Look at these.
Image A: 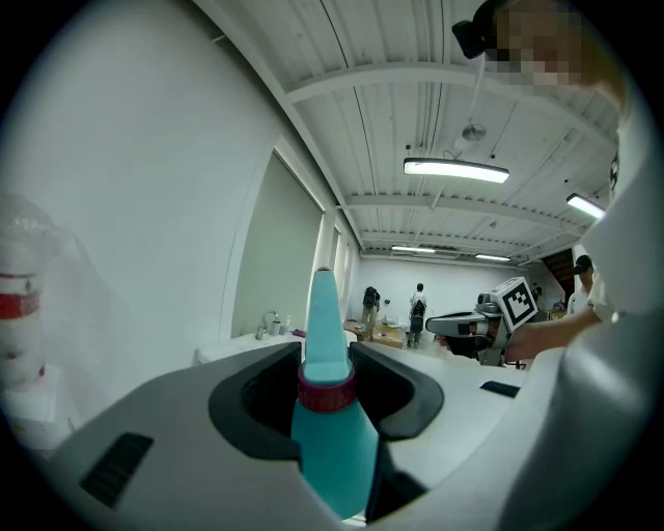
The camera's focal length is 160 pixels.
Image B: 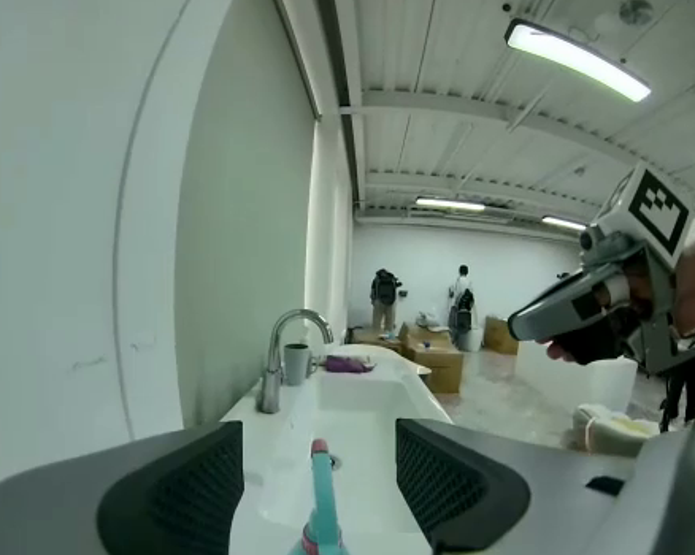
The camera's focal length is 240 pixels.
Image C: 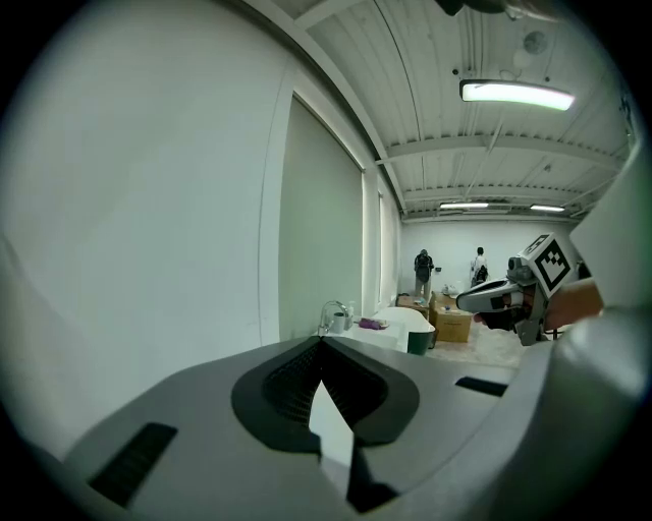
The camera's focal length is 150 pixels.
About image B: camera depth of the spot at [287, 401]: 0.6 metres
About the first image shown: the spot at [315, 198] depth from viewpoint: 2.2 metres
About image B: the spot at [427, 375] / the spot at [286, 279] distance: 1.0 metres
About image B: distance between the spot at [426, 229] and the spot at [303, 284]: 3.4 metres
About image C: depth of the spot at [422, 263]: 3.2 metres
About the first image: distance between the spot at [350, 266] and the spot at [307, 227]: 2.1 metres
